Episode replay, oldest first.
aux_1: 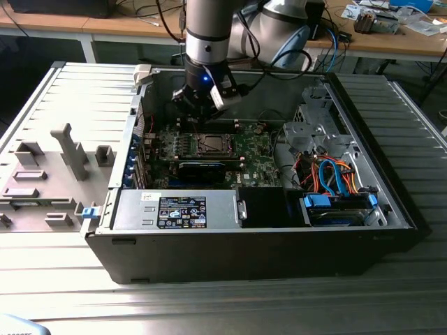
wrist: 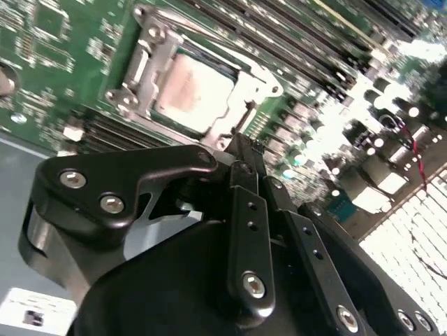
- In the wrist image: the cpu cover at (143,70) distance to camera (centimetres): 17.1
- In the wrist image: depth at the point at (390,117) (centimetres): 18.5
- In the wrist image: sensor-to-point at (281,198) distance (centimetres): 11.6
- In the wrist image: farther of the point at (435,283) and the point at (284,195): point at (435,283)
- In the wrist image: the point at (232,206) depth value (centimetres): 8.9
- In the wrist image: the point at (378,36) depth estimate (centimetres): 16.8
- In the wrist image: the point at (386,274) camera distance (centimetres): 9.4
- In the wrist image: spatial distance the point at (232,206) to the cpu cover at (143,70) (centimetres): 12.1
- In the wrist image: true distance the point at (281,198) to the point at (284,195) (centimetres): 0.6
